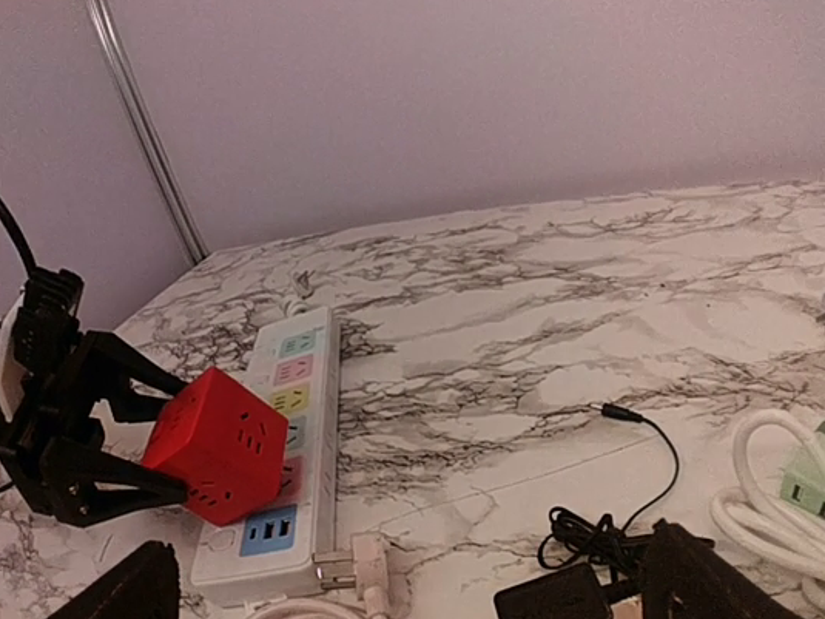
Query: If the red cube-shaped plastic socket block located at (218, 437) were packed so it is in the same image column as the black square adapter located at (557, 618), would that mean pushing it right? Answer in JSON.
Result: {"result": "yes"}
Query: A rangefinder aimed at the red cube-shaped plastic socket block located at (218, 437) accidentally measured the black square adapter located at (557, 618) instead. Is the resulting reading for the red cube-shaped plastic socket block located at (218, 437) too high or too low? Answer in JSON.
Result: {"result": "too low"}
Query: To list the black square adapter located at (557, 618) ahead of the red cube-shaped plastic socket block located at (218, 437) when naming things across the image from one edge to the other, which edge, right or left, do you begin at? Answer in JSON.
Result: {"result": "right"}
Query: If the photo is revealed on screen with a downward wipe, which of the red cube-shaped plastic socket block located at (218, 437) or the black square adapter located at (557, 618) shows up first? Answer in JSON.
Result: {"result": "the red cube-shaped plastic socket block"}
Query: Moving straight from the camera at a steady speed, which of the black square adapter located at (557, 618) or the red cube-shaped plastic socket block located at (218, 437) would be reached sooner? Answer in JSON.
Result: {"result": "the black square adapter"}
